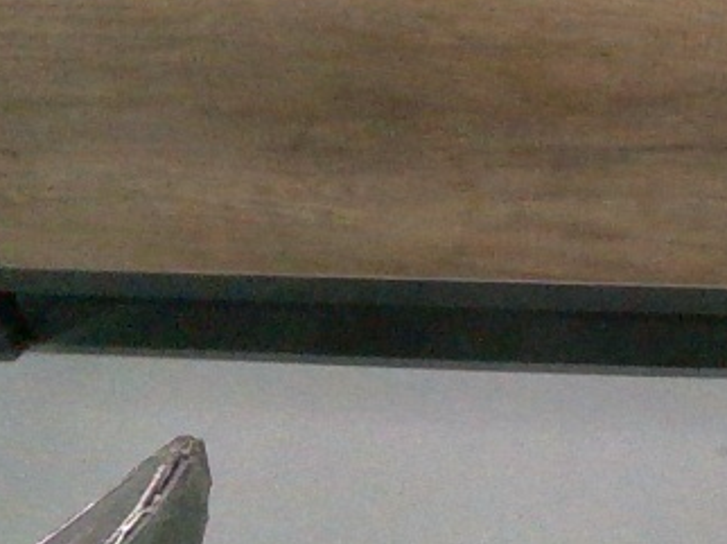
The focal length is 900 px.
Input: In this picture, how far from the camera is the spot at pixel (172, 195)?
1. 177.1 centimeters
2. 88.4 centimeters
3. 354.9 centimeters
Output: 2
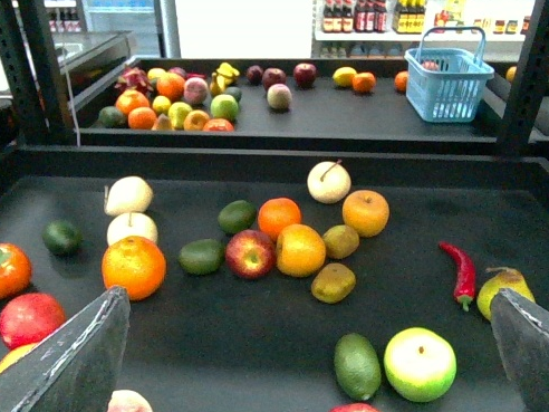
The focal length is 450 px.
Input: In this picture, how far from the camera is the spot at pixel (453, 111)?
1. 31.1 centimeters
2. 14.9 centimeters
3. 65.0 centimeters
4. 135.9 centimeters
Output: 4
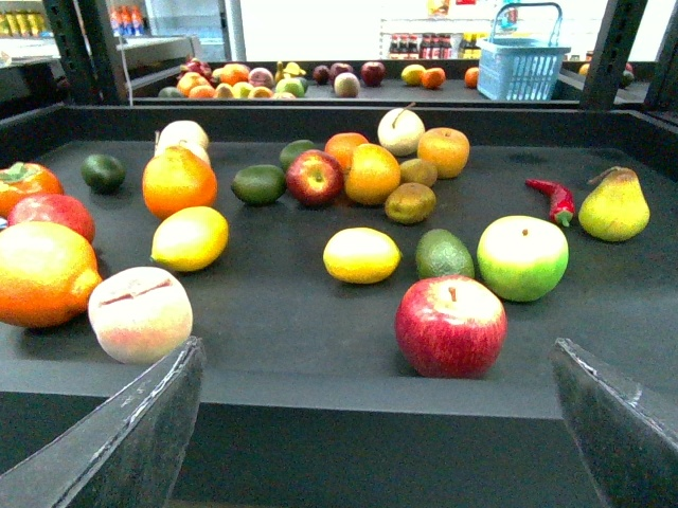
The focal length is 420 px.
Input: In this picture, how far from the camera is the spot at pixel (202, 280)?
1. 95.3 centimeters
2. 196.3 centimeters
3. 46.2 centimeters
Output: 3
